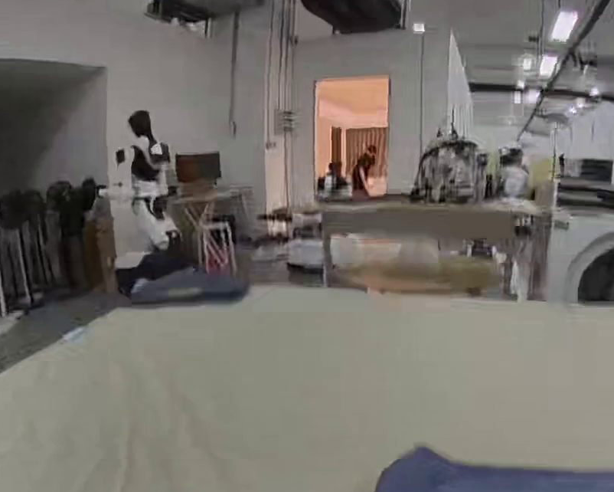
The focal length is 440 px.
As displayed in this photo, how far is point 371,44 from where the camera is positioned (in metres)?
6.29

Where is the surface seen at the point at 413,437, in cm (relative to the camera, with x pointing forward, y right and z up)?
(41.1, 10.4, -19.8)

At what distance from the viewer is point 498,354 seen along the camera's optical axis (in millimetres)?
602

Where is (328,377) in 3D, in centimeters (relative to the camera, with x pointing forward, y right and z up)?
(57.0, 2.6, -17.4)

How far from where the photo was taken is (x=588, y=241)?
1.24 m

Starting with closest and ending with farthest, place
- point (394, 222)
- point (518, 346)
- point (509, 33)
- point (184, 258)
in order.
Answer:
point (518, 346) < point (394, 222) < point (184, 258) < point (509, 33)

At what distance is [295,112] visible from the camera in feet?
22.36

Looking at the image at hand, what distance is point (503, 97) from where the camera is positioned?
735.2cm

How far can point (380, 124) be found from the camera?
6464mm

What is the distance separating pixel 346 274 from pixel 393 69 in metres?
5.24

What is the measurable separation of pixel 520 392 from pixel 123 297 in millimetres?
3828

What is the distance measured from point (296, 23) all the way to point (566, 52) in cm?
476.6

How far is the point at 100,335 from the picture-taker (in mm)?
816

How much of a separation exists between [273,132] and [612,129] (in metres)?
5.74

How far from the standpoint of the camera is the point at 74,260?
4.38 m

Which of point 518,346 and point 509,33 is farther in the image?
point 509,33

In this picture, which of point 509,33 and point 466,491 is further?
point 509,33

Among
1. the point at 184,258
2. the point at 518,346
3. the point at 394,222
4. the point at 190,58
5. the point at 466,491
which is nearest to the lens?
the point at 466,491

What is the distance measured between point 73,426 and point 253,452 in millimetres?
260

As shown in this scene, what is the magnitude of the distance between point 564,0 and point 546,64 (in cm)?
143.8

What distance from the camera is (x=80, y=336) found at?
816 mm

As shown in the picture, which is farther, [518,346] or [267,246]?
[267,246]

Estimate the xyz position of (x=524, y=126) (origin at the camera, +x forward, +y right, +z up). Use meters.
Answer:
(7.188, 3.731, 2.372)
